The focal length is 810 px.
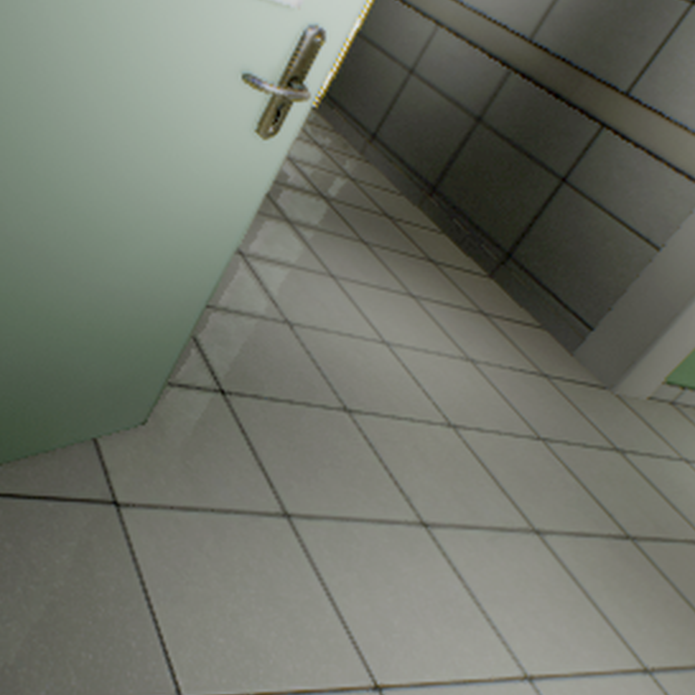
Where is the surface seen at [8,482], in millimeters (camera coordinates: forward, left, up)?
(1689, 753, -301)

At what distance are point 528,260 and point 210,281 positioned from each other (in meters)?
3.32

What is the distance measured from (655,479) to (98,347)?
275cm

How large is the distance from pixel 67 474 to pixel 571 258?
349 cm

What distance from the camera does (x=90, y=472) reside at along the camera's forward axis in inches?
73.4

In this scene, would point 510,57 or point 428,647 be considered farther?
point 510,57

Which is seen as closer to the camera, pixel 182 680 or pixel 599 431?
pixel 182 680

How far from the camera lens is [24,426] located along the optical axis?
65.0 inches

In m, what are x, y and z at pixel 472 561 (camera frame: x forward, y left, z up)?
(2.45, -0.33, -0.62)

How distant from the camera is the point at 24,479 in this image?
5.65ft

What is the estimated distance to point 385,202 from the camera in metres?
5.35

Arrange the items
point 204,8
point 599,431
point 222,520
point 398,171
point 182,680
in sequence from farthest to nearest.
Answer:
point 398,171
point 599,431
point 222,520
point 182,680
point 204,8

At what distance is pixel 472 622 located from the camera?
2.21m

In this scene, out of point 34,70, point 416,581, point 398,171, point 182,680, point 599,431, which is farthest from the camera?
point 398,171

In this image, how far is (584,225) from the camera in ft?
15.4

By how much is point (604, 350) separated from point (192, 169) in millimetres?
3303

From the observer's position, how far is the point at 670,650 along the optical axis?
104 inches

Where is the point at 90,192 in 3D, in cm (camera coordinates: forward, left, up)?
(136, 45, 27)

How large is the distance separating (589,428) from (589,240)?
4.09 ft

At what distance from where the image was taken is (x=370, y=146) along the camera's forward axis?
19.9 ft

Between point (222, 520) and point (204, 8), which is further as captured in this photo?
point (222, 520)

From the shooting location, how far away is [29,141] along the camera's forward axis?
46.5 inches

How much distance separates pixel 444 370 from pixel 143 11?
8.21ft
